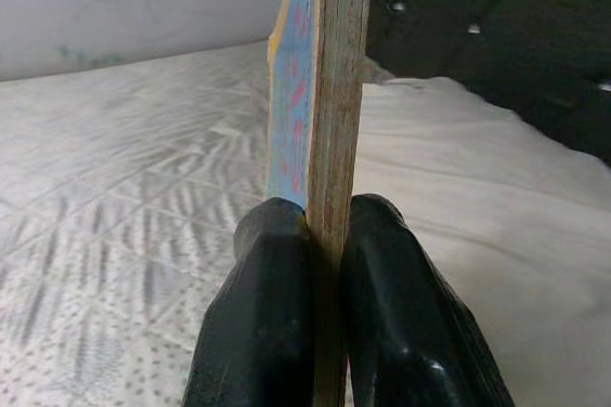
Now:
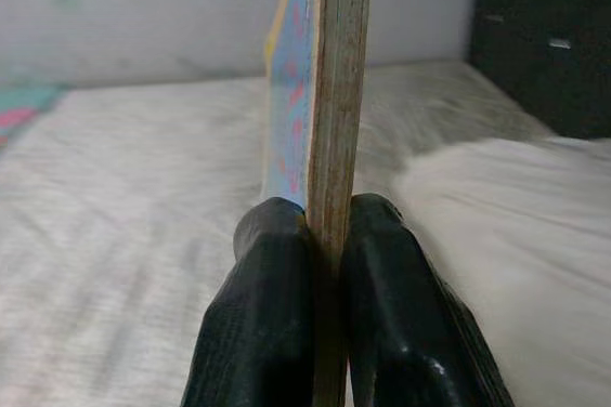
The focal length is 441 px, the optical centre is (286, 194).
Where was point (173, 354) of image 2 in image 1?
[91, 299]
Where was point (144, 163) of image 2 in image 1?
[37, 150]
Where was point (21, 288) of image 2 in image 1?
out of view
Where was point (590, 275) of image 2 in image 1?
[407, 165]
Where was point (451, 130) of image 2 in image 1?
hidden
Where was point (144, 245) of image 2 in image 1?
[49, 219]
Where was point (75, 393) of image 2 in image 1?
[0, 347]
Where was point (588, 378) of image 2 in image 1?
hidden
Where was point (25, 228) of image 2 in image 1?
out of view
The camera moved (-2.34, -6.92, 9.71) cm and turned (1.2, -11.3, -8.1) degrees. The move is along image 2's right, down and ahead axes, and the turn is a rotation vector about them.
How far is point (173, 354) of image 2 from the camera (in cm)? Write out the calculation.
Match in image 1: (91, 299)
Lens distortion: small
Corrected for the turn = (91, 299) rotated by (-1.2, 11.3, 8.1) degrees = (175, 281)
Parallax in y = 281 − 354 = -73 px
Pixels from centre = 281 − 194 = 87 px
Depth = (focal length × move down − pixels from centre × move ahead) / parallax = (441 × (-6.92) − 87 × 9.71) / (-73) = (-3051.72 − 844.77) / (-73) = -3896.49 / (-73) = 53.4 cm
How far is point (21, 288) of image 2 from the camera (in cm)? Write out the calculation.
Match in image 1: out of view, so can't triangulate
Estimated depth ≈ 63.8 cm
